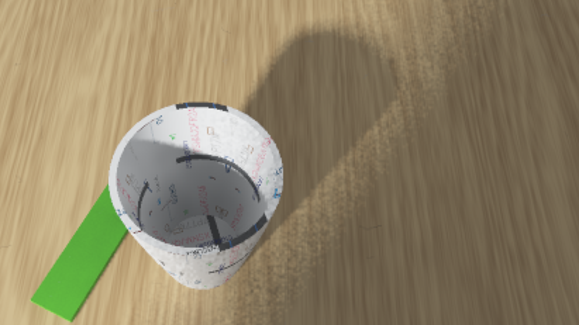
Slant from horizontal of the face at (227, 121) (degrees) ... 83
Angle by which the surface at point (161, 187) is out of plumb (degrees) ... 10
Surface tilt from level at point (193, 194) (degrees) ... 80
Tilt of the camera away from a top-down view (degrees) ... 30
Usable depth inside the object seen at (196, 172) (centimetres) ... 7.8
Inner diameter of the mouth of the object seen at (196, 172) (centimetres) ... 6.2
